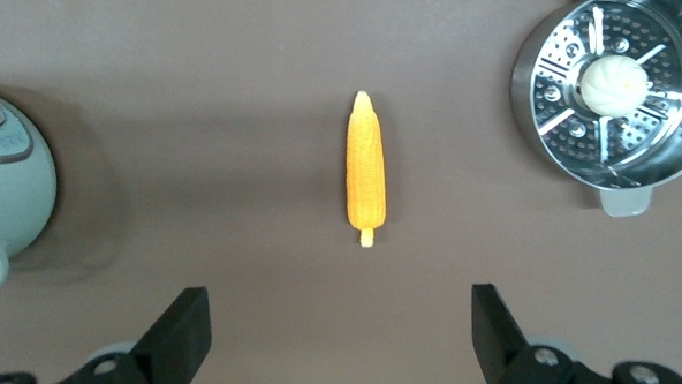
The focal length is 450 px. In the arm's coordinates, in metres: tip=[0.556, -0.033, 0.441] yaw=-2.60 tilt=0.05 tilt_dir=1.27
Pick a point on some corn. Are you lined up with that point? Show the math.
Corn: pixel (364, 156)
Where the gripper would land: (370, 129)
Gap right in the picture ≈ -0.008 m
Gap up in the picture ≈ -0.033 m
Picture right, in the arm's axes = (cos(yaw), sin(yaw)) = (cos(-2.60), sin(-2.60)) = (-0.857, -0.516)
Picture up, in the arm's axes = (-sin(yaw), cos(yaw)) = (0.516, -0.857)
Move = gap right * picture right + gap up * picture up = -0.008 * (-0.857, -0.516) + (-0.033) * (0.516, -0.857) = (-0.010, 0.032) m
New position = tip + move = (0.556, -0.033) + (-0.010, 0.032) = (0.546, -0.001) m
Length of the move = sqrt((-0.010)^2 + 0.032^2) = 0.034 m
Lined up (within 0.02 m)? 0.034 >= 0.02, so no
